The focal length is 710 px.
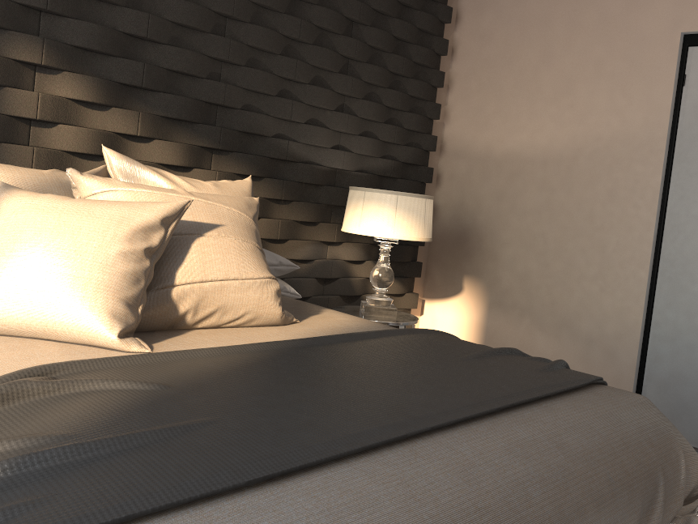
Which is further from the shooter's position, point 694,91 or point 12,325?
point 694,91

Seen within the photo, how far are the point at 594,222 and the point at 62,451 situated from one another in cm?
327

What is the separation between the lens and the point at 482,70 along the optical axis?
4.36m

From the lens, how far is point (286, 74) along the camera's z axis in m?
3.49

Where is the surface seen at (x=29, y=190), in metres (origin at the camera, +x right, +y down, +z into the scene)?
(-0.91, -0.21, 2.12)

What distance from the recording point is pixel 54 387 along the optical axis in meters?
1.37

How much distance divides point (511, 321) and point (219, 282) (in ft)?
8.24

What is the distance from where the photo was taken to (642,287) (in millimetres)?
3632

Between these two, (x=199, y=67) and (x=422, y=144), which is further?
(x=422, y=144)

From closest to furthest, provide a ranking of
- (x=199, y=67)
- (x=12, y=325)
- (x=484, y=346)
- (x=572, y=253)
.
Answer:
(x=12, y=325) → (x=484, y=346) → (x=199, y=67) → (x=572, y=253)

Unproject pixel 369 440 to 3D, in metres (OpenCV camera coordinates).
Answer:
(0.04, 0.33, 1.32)

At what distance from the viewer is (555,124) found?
13.1ft

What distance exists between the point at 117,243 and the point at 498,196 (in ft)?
9.42

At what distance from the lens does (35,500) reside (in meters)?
1.01

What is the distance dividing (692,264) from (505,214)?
1128 millimetres

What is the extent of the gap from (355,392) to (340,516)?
475mm

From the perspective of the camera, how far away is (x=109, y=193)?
2128 mm

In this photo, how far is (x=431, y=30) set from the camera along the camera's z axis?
4.21 m

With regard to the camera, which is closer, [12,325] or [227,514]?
[227,514]

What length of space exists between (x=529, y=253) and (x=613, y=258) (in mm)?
517

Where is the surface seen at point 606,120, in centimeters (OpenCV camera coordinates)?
(141, -78, 378)

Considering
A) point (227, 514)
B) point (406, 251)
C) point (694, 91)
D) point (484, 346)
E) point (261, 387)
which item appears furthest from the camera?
point (406, 251)

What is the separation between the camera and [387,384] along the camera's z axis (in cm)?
166
